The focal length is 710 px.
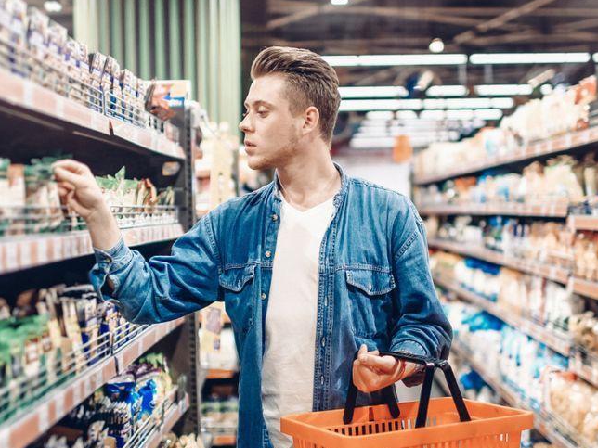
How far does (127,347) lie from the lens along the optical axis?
7.56 ft

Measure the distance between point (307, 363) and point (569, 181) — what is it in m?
2.62

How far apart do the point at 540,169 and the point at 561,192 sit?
0.53m

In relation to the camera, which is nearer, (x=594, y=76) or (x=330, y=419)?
(x=330, y=419)

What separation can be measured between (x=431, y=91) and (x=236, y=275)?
11.4 metres

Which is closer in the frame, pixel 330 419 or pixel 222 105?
pixel 330 419

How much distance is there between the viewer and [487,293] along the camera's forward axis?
573cm

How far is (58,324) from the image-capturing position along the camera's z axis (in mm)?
1912

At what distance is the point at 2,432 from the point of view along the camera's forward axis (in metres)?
1.45

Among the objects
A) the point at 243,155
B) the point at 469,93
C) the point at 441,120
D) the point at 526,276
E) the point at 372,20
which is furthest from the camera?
the point at 441,120

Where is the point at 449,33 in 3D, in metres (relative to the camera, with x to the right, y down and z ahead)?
(2.28, -2.87, 10.72)

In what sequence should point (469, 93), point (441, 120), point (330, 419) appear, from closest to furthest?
point (330, 419), point (469, 93), point (441, 120)

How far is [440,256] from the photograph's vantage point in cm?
777

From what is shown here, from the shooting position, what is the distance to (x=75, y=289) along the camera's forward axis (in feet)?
7.22

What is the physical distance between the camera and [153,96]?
265cm

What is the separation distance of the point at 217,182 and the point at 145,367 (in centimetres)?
125

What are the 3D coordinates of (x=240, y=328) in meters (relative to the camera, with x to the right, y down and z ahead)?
(-0.16, 0.30, 2.03)

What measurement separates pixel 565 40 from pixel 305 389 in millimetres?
10491

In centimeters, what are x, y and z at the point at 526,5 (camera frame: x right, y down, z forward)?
(299, -287, 927)

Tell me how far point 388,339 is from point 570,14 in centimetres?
927

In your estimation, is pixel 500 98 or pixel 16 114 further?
pixel 500 98

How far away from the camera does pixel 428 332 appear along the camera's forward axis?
1864 millimetres

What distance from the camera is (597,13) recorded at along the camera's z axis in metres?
9.83
